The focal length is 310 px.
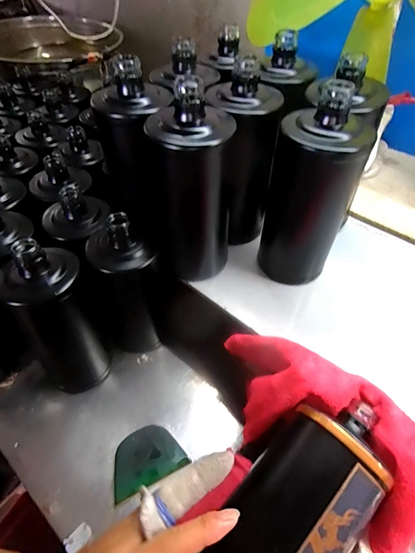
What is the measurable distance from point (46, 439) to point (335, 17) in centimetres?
59.1

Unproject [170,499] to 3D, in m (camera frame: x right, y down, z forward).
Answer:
(-0.024, 0.142, 0.201)

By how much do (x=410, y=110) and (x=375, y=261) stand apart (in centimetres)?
28.5

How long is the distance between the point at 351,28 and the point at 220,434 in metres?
0.505

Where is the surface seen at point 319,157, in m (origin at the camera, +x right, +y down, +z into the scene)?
(0.095, -0.100, 0.264)

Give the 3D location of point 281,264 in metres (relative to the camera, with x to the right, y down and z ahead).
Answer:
(0.086, -0.014, 0.367)

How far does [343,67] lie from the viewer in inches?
11.83

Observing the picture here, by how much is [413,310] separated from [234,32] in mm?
388

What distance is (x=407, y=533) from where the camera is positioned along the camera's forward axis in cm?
23.6

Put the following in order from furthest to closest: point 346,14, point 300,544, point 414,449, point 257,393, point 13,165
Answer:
point 13,165 > point 346,14 > point 257,393 > point 414,449 > point 300,544

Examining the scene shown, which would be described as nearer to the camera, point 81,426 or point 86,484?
point 86,484

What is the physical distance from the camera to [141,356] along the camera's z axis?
430mm

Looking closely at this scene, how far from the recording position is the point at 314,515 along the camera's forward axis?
20.5cm

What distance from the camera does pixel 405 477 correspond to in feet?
0.759

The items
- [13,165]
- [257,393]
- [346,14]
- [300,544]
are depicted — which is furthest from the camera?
[13,165]

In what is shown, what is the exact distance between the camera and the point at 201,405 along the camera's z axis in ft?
1.281

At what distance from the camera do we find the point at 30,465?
33.9 centimetres

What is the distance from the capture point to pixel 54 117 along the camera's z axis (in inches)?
20.78

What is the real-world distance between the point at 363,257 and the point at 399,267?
4.4cm

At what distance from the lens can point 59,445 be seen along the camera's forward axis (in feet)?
1.153

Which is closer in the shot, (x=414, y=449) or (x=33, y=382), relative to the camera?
(x=414, y=449)

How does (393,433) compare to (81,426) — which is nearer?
(393,433)

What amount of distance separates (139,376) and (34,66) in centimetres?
62.1
